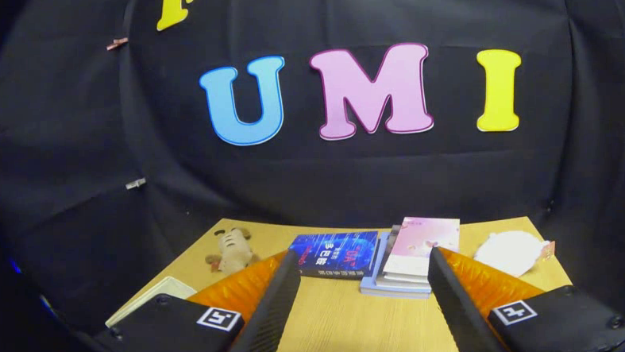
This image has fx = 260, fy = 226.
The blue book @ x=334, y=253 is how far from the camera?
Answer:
I'd say 65.6 cm.
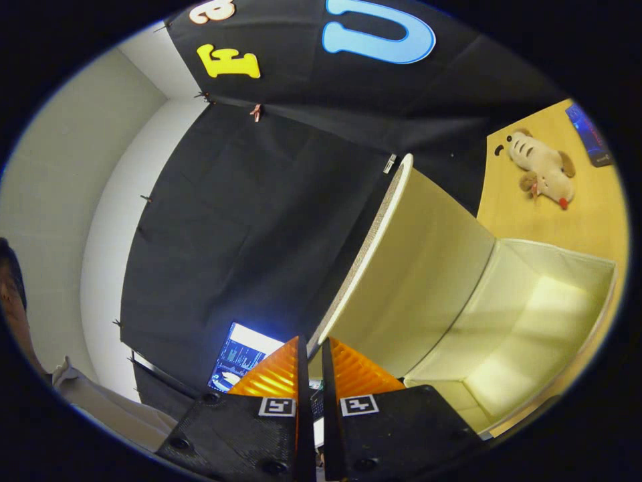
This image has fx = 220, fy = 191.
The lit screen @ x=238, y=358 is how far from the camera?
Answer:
I'd say 71.8 cm.
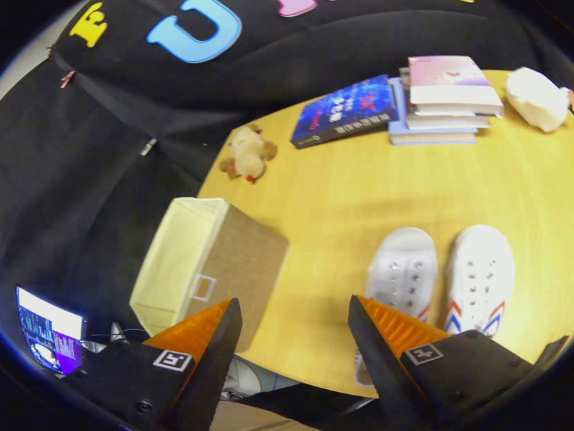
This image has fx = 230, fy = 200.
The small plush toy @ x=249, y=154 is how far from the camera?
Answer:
I'd say 58.1 cm.
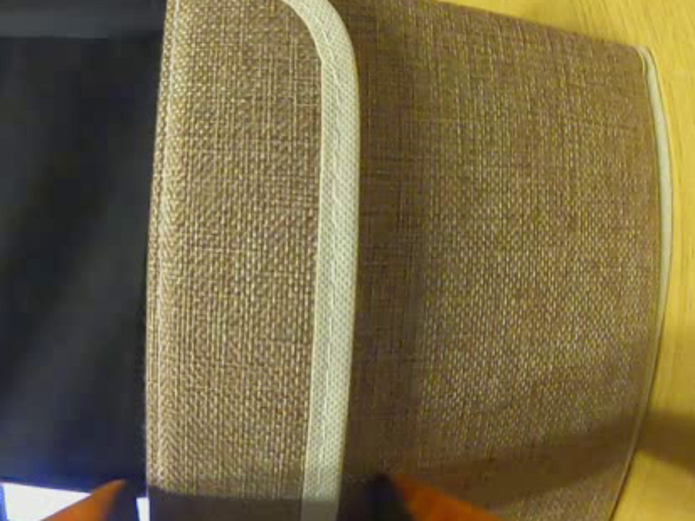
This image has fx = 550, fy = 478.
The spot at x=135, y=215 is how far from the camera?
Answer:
I'd say 103.7 cm.
